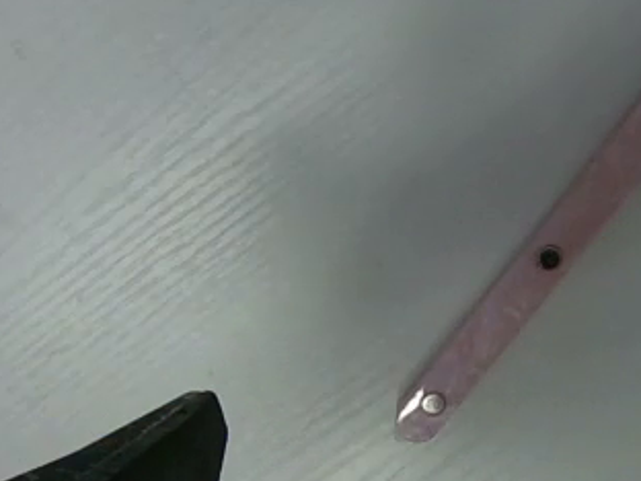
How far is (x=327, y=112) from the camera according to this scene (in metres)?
0.20

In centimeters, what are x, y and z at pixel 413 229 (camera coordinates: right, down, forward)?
(2.3, -0.3, 20.1)

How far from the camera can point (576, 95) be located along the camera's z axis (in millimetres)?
191

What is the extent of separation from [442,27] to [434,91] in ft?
0.05

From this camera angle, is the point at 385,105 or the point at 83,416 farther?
the point at 83,416

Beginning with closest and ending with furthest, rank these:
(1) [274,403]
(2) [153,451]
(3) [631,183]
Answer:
(2) [153,451] < (3) [631,183] < (1) [274,403]

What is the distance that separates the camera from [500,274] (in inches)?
7.89

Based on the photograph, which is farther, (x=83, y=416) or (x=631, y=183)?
(x=83, y=416)

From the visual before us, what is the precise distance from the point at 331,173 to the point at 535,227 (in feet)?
0.17

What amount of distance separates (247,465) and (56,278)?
0.222 ft

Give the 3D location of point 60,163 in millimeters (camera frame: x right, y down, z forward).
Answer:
(-62, -18, 208)

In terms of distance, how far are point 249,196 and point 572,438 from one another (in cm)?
10.4

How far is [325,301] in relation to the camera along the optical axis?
0.21m

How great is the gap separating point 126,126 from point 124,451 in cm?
10.7

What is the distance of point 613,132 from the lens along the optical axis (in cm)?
19.0

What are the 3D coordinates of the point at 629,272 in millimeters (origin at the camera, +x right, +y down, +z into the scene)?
(78, 8, 196)

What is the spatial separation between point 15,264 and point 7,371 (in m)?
0.03

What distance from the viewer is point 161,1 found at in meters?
0.20

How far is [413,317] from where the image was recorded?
204 millimetres

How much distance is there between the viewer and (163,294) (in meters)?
0.21

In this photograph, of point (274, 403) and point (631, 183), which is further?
point (274, 403)

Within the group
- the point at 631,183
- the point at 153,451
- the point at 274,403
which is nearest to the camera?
the point at 153,451

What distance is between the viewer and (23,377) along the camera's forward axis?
8.59 inches
